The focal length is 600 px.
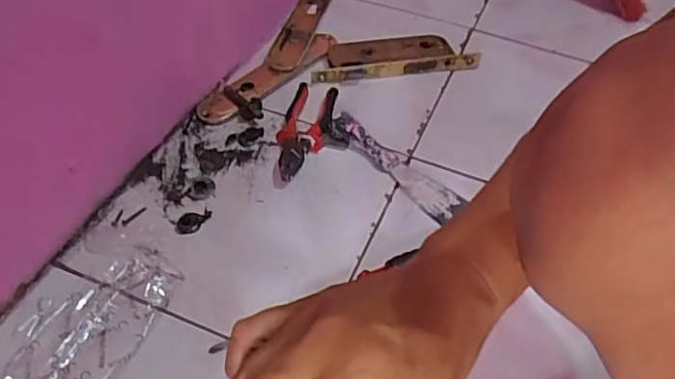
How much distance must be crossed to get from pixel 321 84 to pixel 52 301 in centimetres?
43.0

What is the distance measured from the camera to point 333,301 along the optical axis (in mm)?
286

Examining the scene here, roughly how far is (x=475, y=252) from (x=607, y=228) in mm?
128

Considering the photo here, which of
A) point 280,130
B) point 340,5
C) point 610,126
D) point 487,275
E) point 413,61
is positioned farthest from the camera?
point 340,5

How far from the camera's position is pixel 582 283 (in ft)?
0.697

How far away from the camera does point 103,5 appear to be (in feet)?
2.963

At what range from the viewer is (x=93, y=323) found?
1.757ft

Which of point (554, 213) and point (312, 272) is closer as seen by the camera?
point (554, 213)

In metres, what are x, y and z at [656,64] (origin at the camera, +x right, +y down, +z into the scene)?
(0.098, -0.038, 0.187)

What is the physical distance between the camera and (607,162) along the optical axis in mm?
189

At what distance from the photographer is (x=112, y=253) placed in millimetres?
607

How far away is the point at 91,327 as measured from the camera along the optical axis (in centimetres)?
53.3

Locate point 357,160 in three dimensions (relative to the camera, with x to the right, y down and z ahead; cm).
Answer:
(2.3, -3.5, 71.6)

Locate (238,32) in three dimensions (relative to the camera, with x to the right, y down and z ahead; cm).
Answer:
(-14.0, -22.3, 85.2)

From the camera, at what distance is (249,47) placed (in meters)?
0.884

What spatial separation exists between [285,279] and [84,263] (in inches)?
8.02

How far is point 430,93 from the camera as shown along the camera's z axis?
0.827 meters

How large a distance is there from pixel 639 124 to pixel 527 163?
0.168 feet

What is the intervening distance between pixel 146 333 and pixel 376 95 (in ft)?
1.422

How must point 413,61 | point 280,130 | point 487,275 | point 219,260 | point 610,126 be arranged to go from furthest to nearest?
1. point 413,61
2. point 280,130
3. point 219,260
4. point 487,275
5. point 610,126

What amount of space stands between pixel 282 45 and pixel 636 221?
696 millimetres

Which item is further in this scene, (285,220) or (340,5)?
(340,5)

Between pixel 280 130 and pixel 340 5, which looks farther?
pixel 340 5
